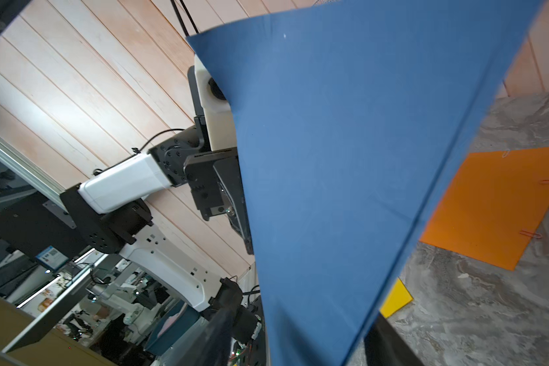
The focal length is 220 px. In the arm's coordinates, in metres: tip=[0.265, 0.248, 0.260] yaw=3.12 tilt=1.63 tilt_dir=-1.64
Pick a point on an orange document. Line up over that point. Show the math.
Orange document: at (498, 201)
Where the gripper would land: below the picture
Offset right in the picture ~ 0.198 m
Offset up in the picture ~ 0.246 m
Picture right, in the arm's axes = (cos(yaw), sin(yaw)) = (cos(3.12), sin(3.12)) = (-1.000, 0.022)
Picture up, in the arm's axes = (-sin(yaw), cos(yaw)) = (-0.022, -1.000)
Move = offset right * picture right + offset up * picture up = 0.198 * (-1.000, 0.022) + 0.246 * (-0.022, -1.000) = (-0.203, -0.242) m
Goal = tip + move = (0.265, 0.248) + (-0.203, -0.242) = (0.062, 0.006) m
Length of the move = sqrt((-0.203)**2 + (-0.242)**2) = 0.316 m
Already lined up (within 0.02 m)? 0.316 >= 0.02, so no
